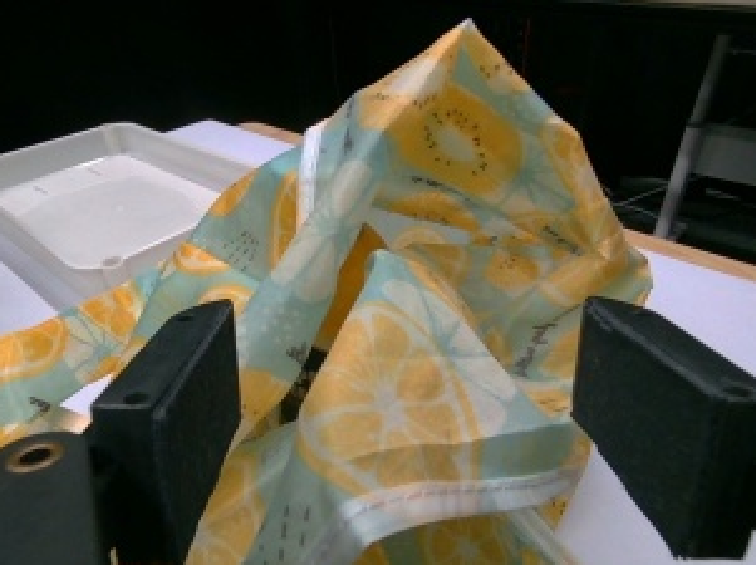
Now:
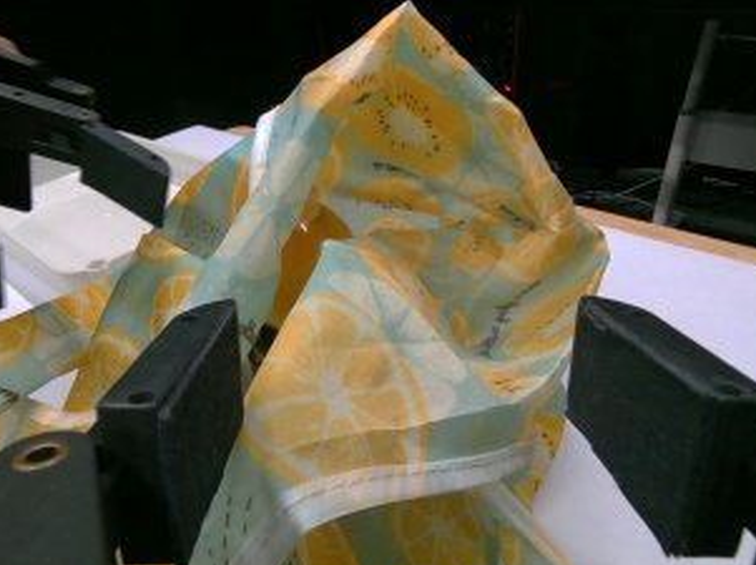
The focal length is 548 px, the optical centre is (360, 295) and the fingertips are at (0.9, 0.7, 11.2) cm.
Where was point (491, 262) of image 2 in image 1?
[528, 281]
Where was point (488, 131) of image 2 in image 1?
[540, 152]
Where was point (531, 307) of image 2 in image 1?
[569, 329]
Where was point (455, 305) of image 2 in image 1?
[493, 322]
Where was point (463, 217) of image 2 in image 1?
[497, 233]
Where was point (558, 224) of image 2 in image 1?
[609, 250]
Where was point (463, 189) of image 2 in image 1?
[506, 208]
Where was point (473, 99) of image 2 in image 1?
[530, 120]
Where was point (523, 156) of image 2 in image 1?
[578, 180]
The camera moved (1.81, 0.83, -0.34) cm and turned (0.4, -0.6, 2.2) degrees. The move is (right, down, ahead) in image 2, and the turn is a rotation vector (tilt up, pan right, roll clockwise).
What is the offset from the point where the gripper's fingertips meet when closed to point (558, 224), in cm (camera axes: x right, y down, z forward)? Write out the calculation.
Same point in image 1: (609, 250)
Lens distortion: small
With the camera's turn undone = (609, 250) rotated by (-0.4, 0.6, -2.2) degrees = (614, 244)
Shift in x = 614 - 558 = 56 px
Pixels from centre = 614 - 360 = 254 px
Depth = (focal length · move right - pixels from centre · move ahead) / shift = (548 · 1.81 - 254 · (-0.34)) / 56 = (991.88 - (-86.36)) / 56 = 1078.24 / 56 = 19.3 cm
Right of the camera = (x - centre x) · depth / focal length = (558 - 360) · 19.3 / 548 = 7.0 cm
Down from the camera = (y - centre y) · depth / focal length = (224 - 295) · 19.3 / 548 = -2.5 cm
From the fingertips = (right, down, depth) - fingertips = (7.0, -2.5, 19.3) - (0.9, 0.7, 11.2) = (6.1, -3.2, 8.1) cm
Between the fingers? no
